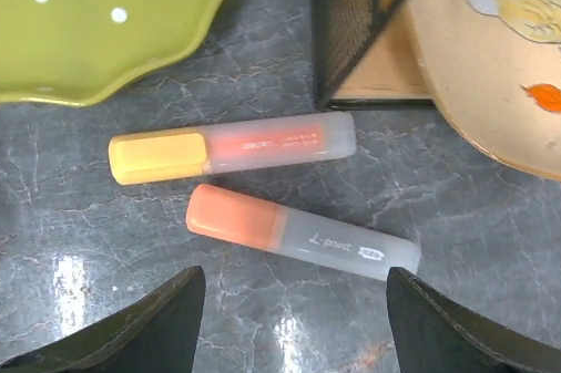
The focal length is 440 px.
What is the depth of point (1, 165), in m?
0.204
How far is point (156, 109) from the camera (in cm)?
21.4
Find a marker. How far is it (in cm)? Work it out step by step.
Pixel: (220, 214)
Edges: (188, 205), (417, 268)
Size in pixels = √((417 - 188)² + (268 - 205)²) = 238 px
Real size ≈ 11.7 cm
Depth = focal length × real size / size in pixels = 440 × 11.7 / 238 = 21.6 cm
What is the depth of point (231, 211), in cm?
20.4
